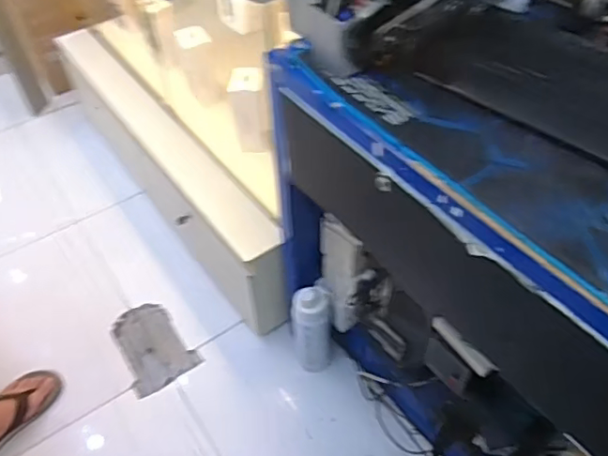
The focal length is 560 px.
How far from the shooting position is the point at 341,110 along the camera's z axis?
0.726 meters

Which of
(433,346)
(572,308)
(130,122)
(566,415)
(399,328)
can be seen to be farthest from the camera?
(130,122)

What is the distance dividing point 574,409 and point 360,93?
0.462 m

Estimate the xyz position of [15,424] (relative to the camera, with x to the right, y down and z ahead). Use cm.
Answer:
(-63.7, 43.4, 122.7)

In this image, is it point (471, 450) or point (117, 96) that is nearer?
point (471, 450)

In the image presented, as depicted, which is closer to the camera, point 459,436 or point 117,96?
point 459,436

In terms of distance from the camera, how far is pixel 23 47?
1.992m

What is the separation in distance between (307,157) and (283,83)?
121 mm

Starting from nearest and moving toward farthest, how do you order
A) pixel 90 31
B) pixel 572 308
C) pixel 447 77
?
pixel 572 308, pixel 447 77, pixel 90 31

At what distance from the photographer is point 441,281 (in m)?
0.761

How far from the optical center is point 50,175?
184.1cm

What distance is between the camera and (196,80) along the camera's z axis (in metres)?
1.534

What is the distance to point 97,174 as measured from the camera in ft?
6.025

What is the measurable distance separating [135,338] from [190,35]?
814 millimetres

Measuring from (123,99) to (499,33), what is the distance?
116.0cm

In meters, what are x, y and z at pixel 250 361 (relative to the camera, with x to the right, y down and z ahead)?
(-0.132, 0.333, 1.386)

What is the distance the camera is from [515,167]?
2.068ft

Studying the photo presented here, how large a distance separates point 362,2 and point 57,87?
1.778 metres

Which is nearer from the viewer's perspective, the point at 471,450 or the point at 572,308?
the point at 572,308

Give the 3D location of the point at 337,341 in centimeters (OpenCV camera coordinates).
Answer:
(8.4, 28.4, 139.6)

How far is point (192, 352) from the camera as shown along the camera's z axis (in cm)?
140.0

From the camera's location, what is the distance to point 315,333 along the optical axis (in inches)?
48.91

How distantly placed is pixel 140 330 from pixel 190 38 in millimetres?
787
